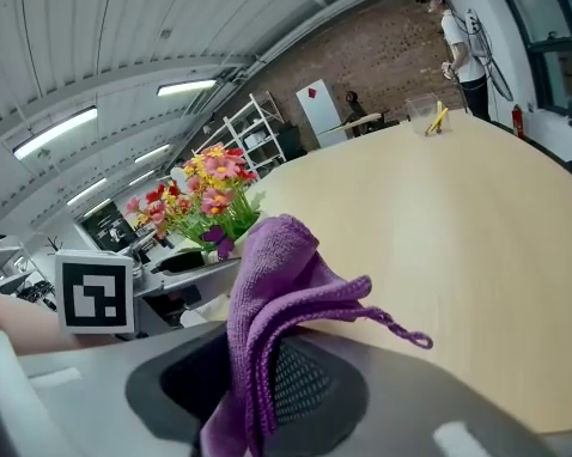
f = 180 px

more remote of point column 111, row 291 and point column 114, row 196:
Point column 114, row 196.
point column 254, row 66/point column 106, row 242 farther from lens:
Point column 106, row 242.
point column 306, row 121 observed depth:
3.77 m.
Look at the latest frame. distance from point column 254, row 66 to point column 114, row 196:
5.53 m.
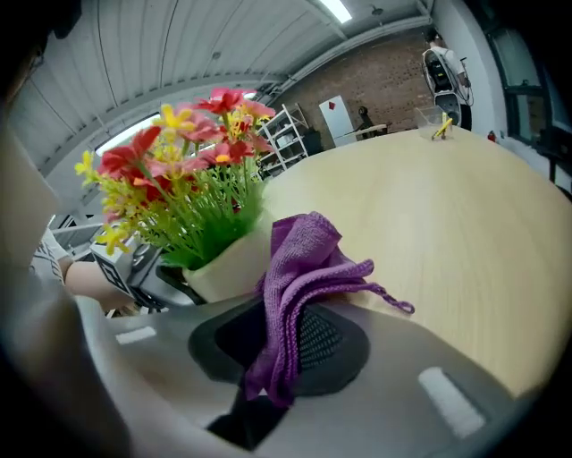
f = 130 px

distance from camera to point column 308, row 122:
3.40 m.
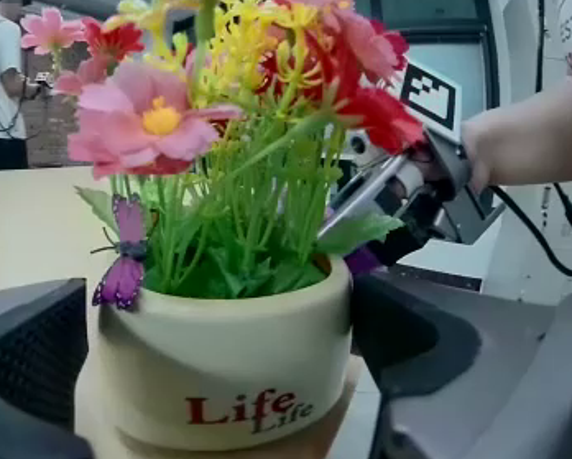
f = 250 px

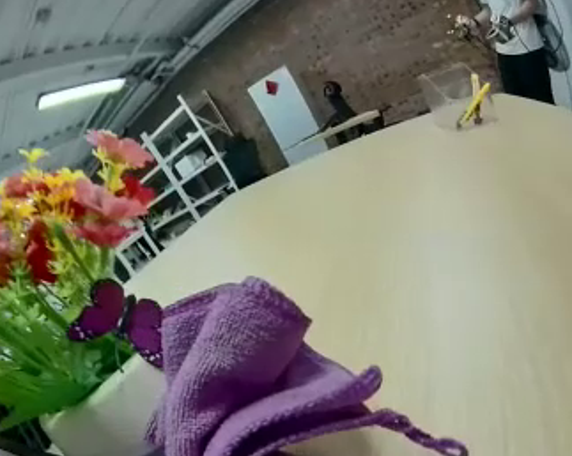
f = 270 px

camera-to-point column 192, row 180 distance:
4.86 m.
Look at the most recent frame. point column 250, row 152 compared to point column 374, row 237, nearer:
Point column 374, row 237.
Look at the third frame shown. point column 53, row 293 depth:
0.09 m.
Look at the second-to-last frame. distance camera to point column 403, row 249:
0.24 m.
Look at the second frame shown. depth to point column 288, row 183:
0.58 m.
